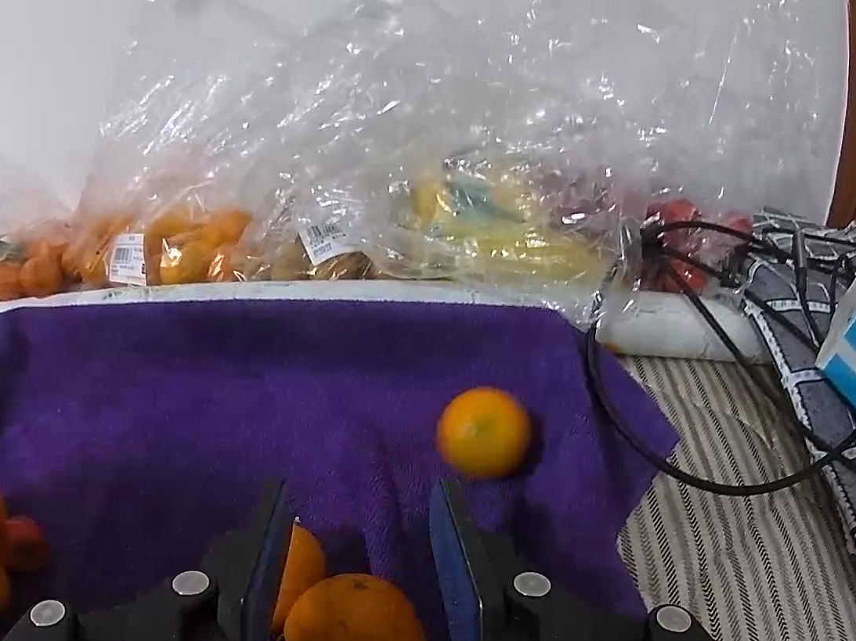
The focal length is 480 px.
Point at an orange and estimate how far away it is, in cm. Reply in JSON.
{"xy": [484, 425], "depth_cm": 16.5}
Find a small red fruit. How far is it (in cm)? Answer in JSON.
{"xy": [23, 549], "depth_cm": 15.3}
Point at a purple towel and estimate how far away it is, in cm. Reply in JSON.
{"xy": [136, 429], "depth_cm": 21.8}
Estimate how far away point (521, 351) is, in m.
0.19
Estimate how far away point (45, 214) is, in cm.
35.1
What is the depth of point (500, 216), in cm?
22.2
